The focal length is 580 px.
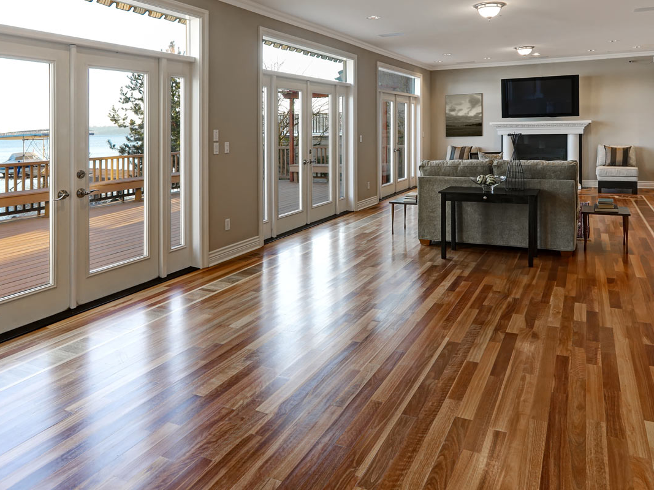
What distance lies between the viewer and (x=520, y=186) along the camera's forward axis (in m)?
5.50

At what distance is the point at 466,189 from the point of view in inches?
220

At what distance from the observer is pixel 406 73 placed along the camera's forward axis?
35.4 ft

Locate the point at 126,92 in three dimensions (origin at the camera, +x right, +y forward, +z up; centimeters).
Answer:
(-150, 433, 114)

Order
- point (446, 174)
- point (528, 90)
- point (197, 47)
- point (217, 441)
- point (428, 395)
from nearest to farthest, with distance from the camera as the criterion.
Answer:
1. point (217, 441)
2. point (428, 395)
3. point (197, 47)
4. point (446, 174)
5. point (528, 90)

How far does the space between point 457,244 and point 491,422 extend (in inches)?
154

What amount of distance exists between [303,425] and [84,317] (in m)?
2.09

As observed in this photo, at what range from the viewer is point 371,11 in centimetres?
644

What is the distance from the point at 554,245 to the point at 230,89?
11.3 ft

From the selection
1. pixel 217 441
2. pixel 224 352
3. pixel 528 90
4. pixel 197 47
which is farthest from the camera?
pixel 528 90

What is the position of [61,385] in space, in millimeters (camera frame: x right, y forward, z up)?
(-1269, 2765, -673)

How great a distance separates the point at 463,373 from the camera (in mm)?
2928

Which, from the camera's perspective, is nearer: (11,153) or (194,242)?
(11,153)

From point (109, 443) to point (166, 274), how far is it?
274 cm

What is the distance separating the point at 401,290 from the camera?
4507mm

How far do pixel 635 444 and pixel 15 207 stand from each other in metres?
3.50

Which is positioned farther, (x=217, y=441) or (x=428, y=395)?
(x=428, y=395)

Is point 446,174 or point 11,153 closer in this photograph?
point 11,153

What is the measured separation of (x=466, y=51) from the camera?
996cm

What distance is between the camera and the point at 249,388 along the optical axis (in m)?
2.76

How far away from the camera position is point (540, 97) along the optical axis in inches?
457

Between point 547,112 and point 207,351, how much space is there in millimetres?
10275

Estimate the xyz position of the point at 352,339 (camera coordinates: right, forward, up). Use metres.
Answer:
(0.15, 3.42, -0.56)
